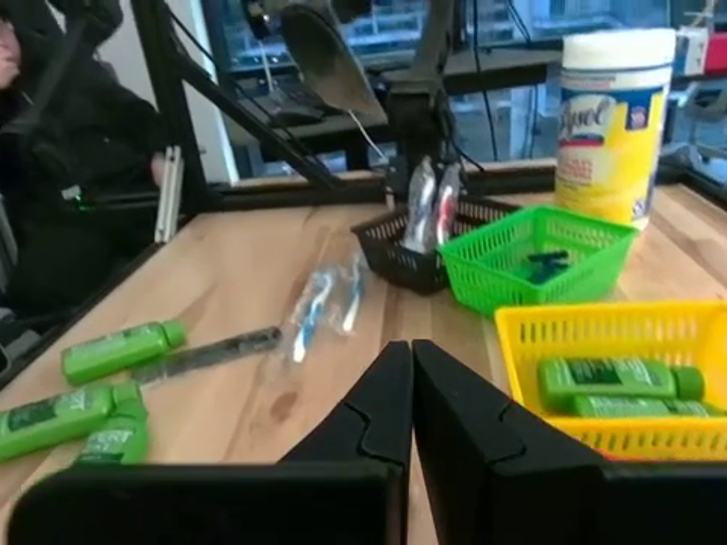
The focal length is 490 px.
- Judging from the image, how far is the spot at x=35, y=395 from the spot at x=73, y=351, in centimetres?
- 4.6 centimeters
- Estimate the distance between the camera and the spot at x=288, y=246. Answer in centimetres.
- 64.3 centimeters
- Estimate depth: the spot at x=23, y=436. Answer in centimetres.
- 33.3 centimeters
